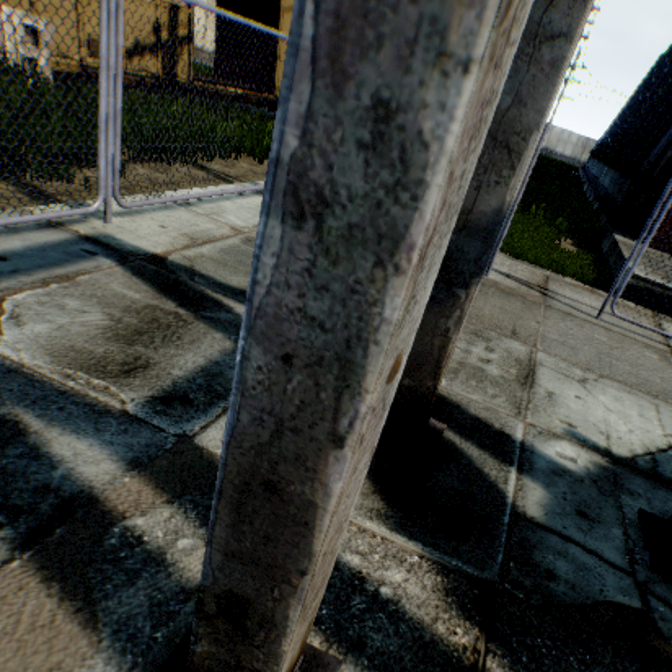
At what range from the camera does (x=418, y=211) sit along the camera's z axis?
0.90 metres

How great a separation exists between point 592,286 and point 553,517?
8578 mm

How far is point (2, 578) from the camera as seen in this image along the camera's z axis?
2126 millimetres

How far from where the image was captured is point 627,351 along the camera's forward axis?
678cm

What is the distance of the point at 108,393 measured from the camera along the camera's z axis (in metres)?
3.36

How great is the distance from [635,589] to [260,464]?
280 cm

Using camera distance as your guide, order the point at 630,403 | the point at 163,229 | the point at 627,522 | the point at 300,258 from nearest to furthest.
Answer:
the point at 300,258 < the point at 627,522 < the point at 630,403 < the point at 163,229

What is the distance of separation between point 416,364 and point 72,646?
2284 millimetres

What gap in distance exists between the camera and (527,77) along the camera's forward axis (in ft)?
8.67

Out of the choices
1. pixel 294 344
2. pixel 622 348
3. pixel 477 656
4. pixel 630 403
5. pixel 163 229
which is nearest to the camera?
pixel 294 344

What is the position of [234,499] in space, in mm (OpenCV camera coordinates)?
(-251, 414, 1289)

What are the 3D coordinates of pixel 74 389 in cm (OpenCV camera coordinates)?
(-157, 35, 333)

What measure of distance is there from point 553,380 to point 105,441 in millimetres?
4234

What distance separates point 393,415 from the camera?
3511 mm

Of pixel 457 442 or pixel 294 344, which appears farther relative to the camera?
pixel 457 442

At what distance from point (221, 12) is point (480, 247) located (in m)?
5.06

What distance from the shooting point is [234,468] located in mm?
1254

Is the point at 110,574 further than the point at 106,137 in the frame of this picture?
No

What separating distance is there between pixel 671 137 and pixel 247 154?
40.3ft

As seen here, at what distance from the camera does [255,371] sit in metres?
1.14

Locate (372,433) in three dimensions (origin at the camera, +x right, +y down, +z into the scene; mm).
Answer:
(94, 244, 1267)

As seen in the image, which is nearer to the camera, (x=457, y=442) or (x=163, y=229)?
(x=457, y=442)

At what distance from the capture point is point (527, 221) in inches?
566
